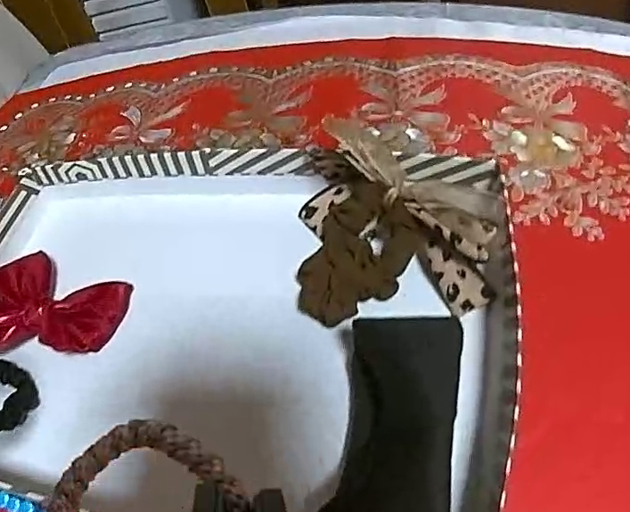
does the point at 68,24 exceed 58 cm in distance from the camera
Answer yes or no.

yes

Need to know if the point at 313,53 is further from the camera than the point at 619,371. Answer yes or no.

yes

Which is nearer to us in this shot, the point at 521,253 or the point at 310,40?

the point at 521,253

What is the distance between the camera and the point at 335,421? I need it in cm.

approximately 24.6 cm

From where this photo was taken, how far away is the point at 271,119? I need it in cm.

approximately 42.5 cm

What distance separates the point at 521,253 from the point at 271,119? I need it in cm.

approximately 22.1 cm

